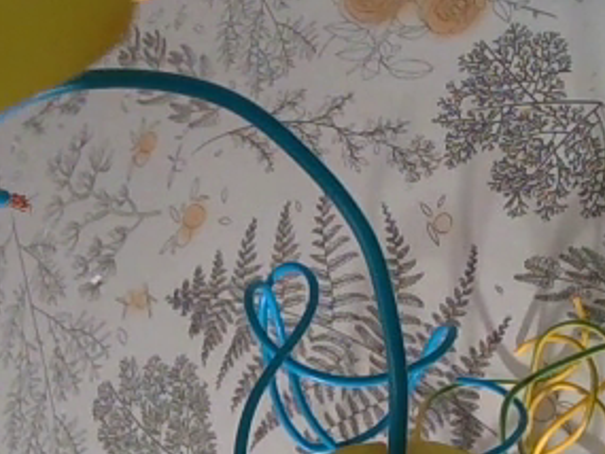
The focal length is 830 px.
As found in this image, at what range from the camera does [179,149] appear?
0.391m

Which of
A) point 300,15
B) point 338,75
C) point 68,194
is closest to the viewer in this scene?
point 338,75

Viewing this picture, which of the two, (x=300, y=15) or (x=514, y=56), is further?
(x=300, y=15)

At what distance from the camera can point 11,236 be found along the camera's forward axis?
0.454 m

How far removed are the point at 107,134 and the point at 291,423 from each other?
196 mm

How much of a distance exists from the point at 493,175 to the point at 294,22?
0.134 meters

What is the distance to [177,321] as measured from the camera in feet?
1.172

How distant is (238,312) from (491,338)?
0.365 ft

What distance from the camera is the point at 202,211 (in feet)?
1.209

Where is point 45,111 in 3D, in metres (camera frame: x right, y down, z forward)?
(-0.142, -0.065, 0.473)

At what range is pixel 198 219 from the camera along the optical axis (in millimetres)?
368

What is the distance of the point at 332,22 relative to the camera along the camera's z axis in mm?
354

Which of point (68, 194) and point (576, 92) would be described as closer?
point (576, 92)

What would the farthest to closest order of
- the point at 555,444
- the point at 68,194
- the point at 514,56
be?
the point at 68,194 → the point at 514,56 → the point at 555,444

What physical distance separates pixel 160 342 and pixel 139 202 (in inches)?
2.86

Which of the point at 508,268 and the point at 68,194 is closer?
the point at 508,268

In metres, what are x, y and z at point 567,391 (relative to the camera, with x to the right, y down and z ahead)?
(0.079, 0.049, 0.245)

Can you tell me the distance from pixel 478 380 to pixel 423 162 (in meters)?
0.084

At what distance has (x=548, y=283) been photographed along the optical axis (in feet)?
0.849

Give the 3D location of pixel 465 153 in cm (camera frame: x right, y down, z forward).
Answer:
(5.9, -2.6, 29.3)

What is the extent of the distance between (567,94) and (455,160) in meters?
0.046

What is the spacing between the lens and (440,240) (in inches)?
11.36

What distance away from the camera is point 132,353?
0.368 m
